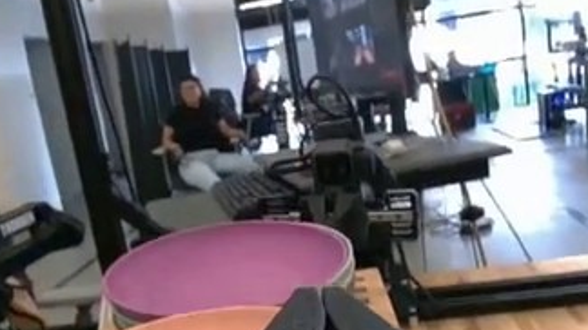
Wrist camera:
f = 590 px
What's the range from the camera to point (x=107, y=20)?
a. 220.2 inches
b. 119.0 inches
a
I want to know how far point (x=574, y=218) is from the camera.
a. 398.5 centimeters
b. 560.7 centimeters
a
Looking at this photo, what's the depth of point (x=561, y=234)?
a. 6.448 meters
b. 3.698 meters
b
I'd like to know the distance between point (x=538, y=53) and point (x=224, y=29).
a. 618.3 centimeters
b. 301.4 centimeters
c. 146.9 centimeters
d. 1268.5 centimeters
b
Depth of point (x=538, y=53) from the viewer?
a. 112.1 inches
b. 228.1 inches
b
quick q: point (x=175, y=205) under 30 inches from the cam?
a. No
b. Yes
a
